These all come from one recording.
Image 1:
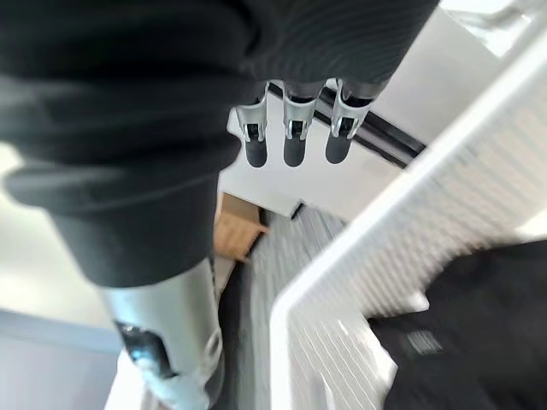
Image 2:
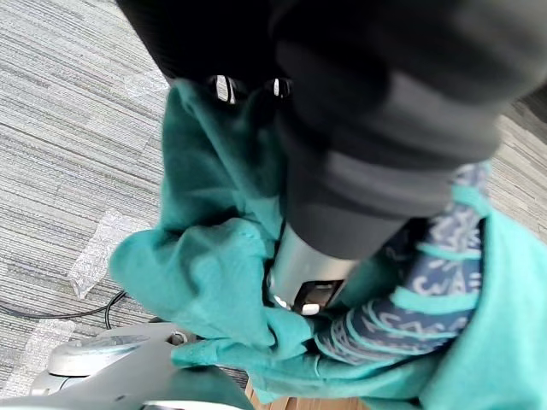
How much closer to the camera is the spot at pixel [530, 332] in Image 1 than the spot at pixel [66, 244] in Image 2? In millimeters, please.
356

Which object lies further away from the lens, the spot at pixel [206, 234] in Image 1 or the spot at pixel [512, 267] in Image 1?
spot at pixel [512, 267] in Image 1

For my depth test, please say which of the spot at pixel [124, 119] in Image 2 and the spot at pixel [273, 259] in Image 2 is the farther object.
spot at pixel [124, 119] in Image 2

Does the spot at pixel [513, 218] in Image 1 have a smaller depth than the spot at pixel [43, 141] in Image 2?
yes

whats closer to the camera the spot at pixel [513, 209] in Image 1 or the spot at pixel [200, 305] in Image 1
spot at pixel [200, 305] in Image 1

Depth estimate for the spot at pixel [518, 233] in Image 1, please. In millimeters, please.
261

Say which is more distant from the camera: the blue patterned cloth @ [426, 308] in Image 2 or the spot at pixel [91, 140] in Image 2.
spot at pixel [91, 140] in Image 2

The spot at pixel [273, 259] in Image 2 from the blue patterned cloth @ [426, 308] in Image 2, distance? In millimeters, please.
50

